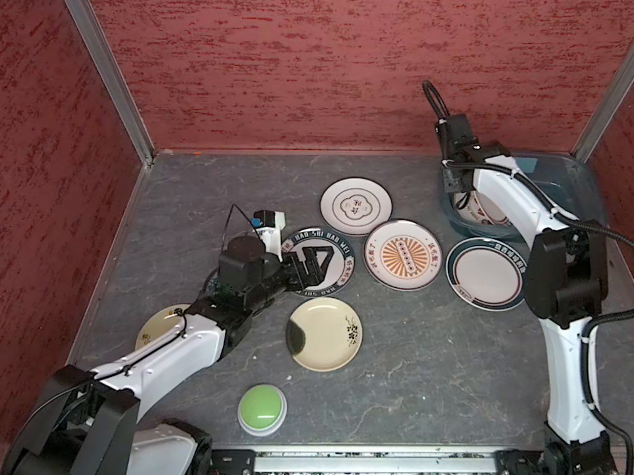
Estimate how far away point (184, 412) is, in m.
0.821
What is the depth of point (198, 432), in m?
0.665
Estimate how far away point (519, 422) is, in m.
0.817
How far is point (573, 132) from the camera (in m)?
1.240
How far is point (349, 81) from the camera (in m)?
1.096
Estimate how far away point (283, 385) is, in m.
0.851
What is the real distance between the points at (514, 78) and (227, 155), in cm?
77.0
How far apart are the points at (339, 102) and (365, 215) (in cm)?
29.6
